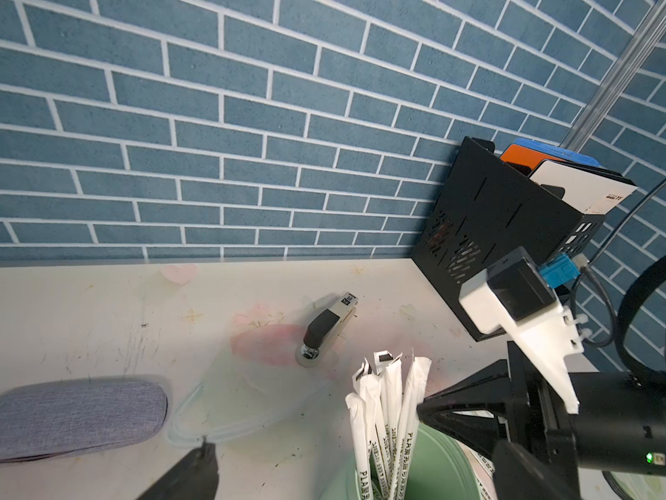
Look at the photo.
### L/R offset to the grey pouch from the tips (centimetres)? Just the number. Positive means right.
-29

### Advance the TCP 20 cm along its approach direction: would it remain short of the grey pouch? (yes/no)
No

